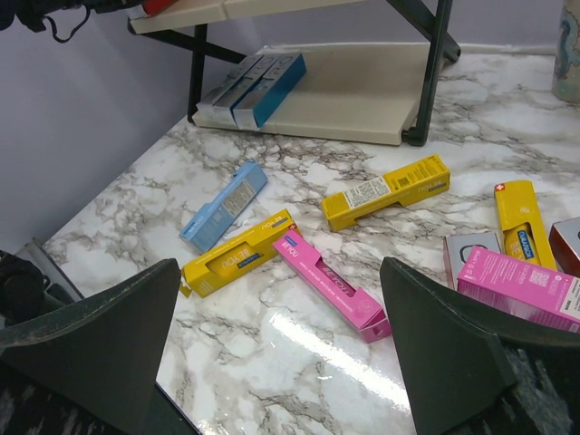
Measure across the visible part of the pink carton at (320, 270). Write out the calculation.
True size ≈ 16.5 cm
Endpoints: (285, 236), (386, 335)
Size in the image = √((386 − 285)² + (335 − 236)²) = 141 px
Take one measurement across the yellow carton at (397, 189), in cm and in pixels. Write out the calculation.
True size ≈ 15.7 cm
Endpoints: (327, 217), (448, 169)
Size in the image = √((448 − 327)² + (217 − 169)²) = 130 px
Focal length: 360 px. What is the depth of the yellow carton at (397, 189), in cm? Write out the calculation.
Distance = focal length × true size ÷ size in the image = 360 × 15.7 ÷ 130 = 43.5 cm
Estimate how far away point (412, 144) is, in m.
0.517
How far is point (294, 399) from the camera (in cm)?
35.5
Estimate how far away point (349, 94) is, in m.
0.618
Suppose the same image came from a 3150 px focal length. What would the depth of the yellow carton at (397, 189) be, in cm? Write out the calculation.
Distance = focal length × true size ÷ size in the image = 3150 × 15.7 ÷ 130 = 380.4 cm
